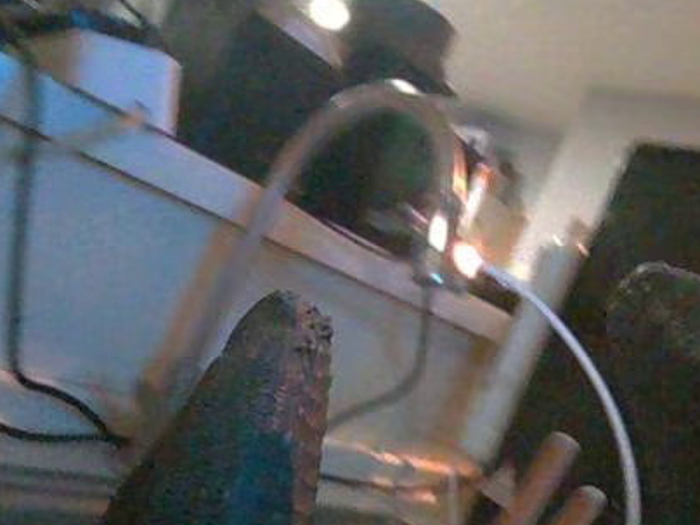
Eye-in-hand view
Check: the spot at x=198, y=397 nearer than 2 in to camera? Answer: no
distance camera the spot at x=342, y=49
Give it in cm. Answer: roughly 67.9 cm
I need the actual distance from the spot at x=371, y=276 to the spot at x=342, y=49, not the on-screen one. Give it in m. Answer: roughly 0.220 m
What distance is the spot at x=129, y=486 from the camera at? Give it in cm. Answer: roughly 6.7 cm
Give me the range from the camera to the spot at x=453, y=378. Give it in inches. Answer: roughly 30.8 in
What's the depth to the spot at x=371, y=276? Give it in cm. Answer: roughly 65.0 cm
